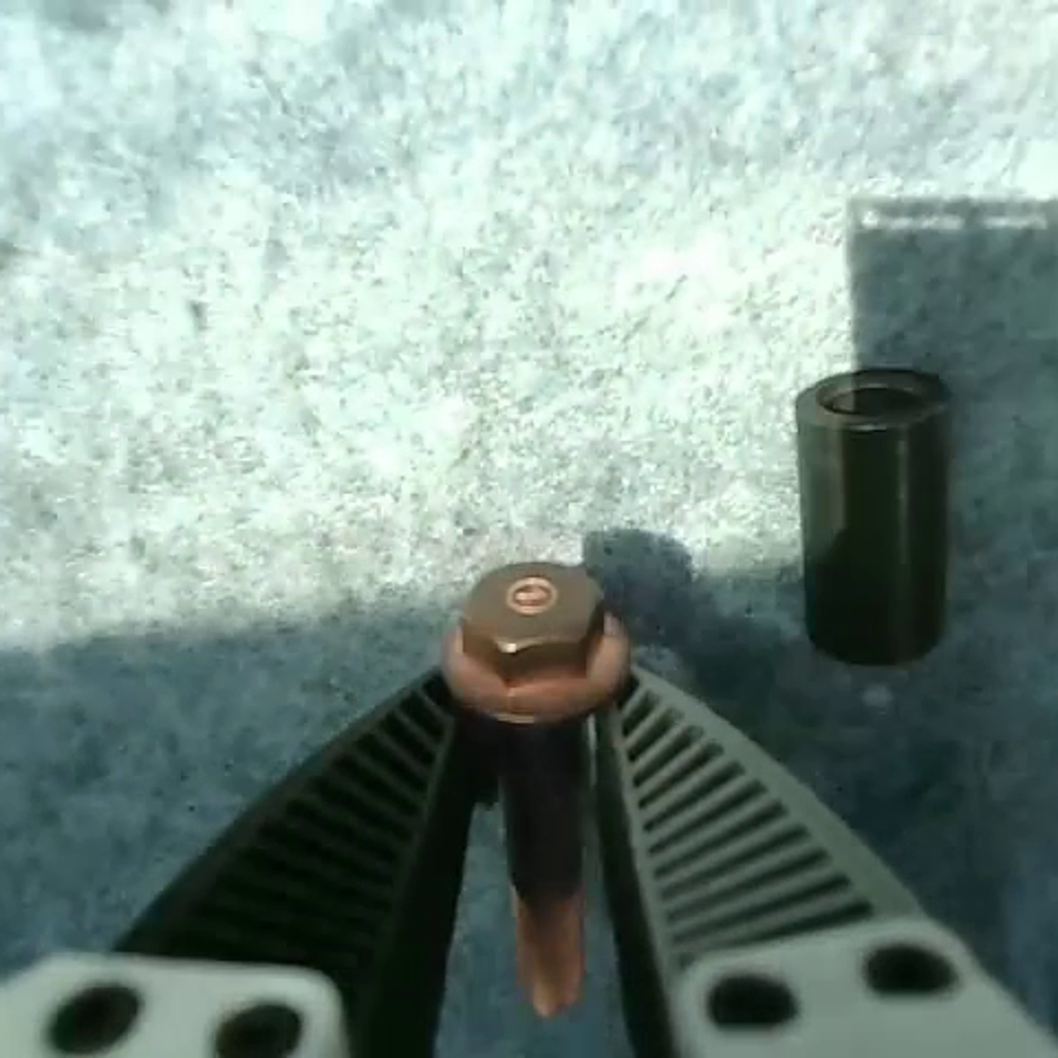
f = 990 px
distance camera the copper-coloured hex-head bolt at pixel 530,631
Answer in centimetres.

About 11.2 centimetres from the camera.

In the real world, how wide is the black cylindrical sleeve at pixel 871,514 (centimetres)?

About 1.7 centimetres.

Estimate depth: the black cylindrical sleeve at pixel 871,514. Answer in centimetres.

I'd say 11.3 centimetres.

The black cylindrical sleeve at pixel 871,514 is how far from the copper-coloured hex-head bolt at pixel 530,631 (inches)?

1.6 inches

